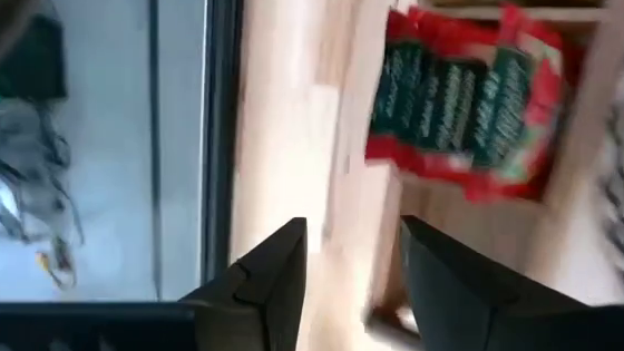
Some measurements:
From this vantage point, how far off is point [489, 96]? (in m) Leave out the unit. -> 0.132
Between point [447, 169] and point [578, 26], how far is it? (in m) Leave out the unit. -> 0.071
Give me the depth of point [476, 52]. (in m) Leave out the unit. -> 0.143
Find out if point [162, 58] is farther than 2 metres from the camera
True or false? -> false
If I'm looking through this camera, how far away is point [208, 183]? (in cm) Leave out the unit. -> 31.2
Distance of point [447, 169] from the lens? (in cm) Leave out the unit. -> 15.2
